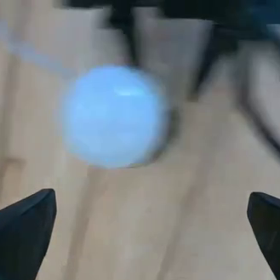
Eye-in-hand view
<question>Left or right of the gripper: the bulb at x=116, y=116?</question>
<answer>left</answer>
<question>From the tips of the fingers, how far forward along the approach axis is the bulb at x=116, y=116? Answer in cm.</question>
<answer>4.8</answer>
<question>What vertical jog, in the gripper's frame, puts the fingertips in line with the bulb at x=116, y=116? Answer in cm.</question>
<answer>up 2.5</answer>
